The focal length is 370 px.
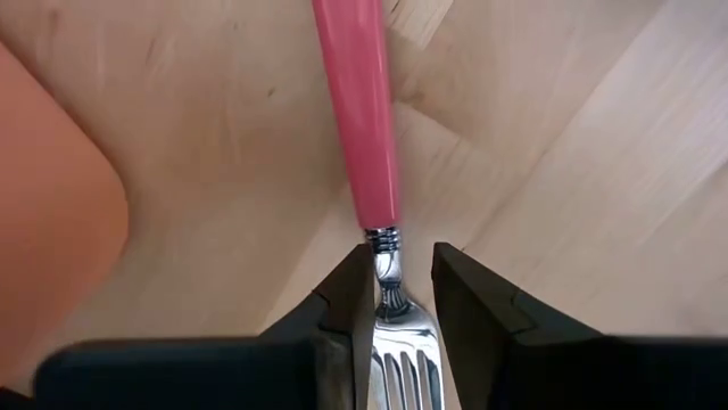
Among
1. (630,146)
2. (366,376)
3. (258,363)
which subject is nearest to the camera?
(258,363)

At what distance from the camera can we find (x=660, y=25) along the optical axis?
0.10 meters

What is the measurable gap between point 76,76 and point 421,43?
10.3cm

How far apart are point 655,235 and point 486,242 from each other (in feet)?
0.17

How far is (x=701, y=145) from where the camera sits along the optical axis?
0.11 m

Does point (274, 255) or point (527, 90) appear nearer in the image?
point (527, 90)

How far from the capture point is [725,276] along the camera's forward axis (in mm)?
120

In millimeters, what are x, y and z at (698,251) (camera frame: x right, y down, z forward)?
(108, 15, 117)

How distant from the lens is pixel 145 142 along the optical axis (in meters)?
0.12

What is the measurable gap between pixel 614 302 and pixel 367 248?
9.2cm

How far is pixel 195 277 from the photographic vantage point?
0.437 feet

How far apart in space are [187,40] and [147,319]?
104 millimetres

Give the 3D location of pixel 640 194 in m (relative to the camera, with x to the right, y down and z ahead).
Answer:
(0.085, -0.003, 0.112)

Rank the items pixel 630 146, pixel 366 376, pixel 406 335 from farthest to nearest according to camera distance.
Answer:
pixel 406 335 → pixel 630 146 → pixel 366 376

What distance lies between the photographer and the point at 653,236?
117 millimetres

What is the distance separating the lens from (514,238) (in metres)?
0.12

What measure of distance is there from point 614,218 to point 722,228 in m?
0.03

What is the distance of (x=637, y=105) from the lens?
4.06 inches

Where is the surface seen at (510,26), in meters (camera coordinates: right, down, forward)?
(0.040, -0.047, 0.098)

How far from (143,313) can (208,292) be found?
0.03 metres

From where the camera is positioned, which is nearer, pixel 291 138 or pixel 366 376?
pixel 366 376

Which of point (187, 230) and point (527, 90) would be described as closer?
point (527, 90)

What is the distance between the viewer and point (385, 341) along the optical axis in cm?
13.2
